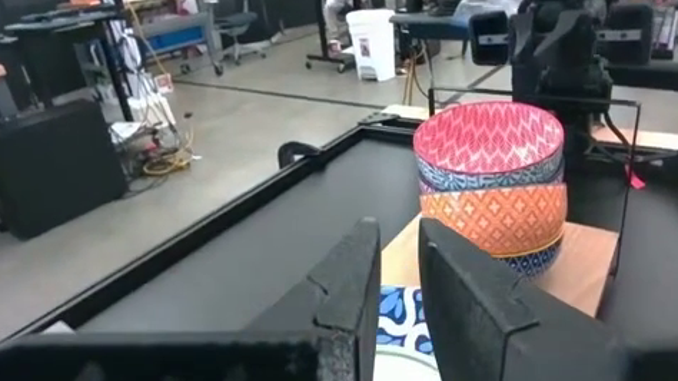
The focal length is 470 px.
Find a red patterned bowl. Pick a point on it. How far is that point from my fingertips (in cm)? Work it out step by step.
Where the fingertips would meet: at (400, 238), depth ≈ 11.0 cm
Red patterned bowl: at (488, 145), depth ≈ 38.3 cm
Ahead = object depth - fingertip depth = 38.3 - 11.0 = 27.3 cm
Right of the fingertips ≈ 9.8 cm
Down from the fingertips ≈ -2.9 cm
Distance = sqrt(ahead^2 + right^2 + down^2) = sqrt(27.3^2 + 9.8^2 + (-2.9)^2) = 29.2 cm
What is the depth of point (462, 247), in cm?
8.8
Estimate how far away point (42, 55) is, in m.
2.783
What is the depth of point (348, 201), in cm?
66.1
